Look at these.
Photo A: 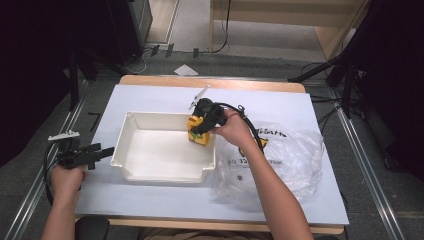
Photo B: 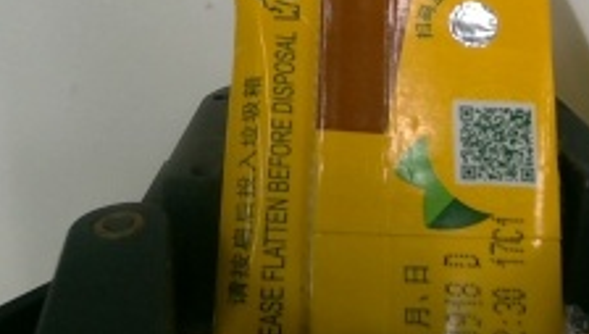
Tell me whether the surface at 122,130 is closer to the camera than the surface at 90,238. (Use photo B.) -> no
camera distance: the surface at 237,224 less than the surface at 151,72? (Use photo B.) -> yes
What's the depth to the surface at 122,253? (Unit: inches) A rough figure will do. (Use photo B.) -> approximately 3 in
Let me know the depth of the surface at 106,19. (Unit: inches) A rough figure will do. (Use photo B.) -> approximately 7 in
